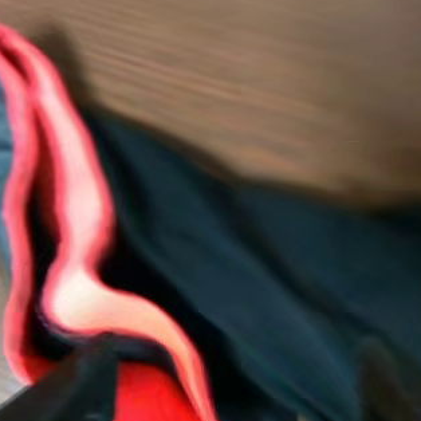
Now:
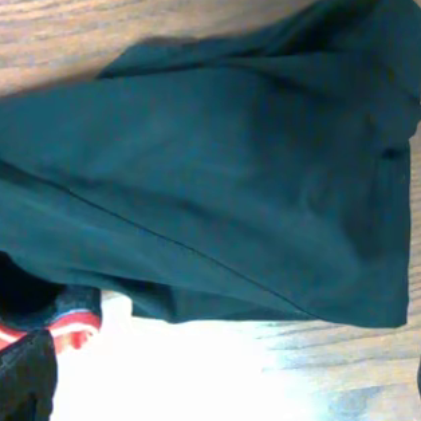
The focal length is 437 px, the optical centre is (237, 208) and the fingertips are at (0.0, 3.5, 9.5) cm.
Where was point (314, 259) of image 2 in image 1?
out of view
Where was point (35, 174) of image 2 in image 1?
[305, 285]
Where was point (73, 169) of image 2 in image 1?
[339, 296]
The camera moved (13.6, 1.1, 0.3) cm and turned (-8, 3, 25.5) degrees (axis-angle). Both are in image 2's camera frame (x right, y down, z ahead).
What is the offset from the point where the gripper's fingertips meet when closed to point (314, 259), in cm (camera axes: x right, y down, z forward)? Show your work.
Match in image 1: out of view, so can't triangulate
Depth: about 23.6 cm
Right of the camera = (x - centre x) * depth / focal length = (314 - 237) * 23.6 / 437 = 4.2 cm
Down from the camera = (y - centre y) * depth / focal length = (259 - 208) * 23.6 / 437 = 2.8 cm
From the fingertips = (right, down, depth) - fingertips = (4.2, 2.8, 23.6) - (0.0, 3.5, 9.5) = (4.2, -0.7, 14.1) cm
Would the fingertips close on that exact spot? no
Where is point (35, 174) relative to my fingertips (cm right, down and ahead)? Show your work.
Match in image 1: (305, 285)
Lens distortion: small
Corrected for the turn = (305, 285) rotated by (8, -3, -25.5) degrees = (295, 194)
Parallax in x = 295 - 35 = 260 px
Pixels from centre = 295 - 237 = 58 px
Depth = (focal length * move right - pixels from centre * move ahead) / parallax = (437 * 13.6 - 58 * 0.3) / 260 = (5943.2 - 17.4) / 260 = 5925.8 / 260 = 22.8 cm
Right of the camera = (x - centre x) * depth / focal length = (35 - 237) * 22.8 / 437 = -10.5 cm
Down from the camera = (y - centre y) * depth / focal length = (174 - 208) * 22.8 / 437 = -1.8 cm
From the fingertips = (right, down, depth) - fingertips = (-10.5, -1.8, 22.8) - (0.0, 3.5, 9.5) = (-10.5, -5.3, 13.3) cm
Would the fingertips close on that exact spot? no
